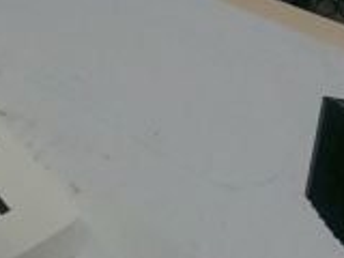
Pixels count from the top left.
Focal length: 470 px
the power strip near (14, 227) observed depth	19.9 centimetres
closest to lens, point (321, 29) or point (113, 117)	Point (113, 117)
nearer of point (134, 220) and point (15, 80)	Point (134, 220)
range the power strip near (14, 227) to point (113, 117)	12.4 centimetres
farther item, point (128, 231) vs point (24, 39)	Point (24, 39)
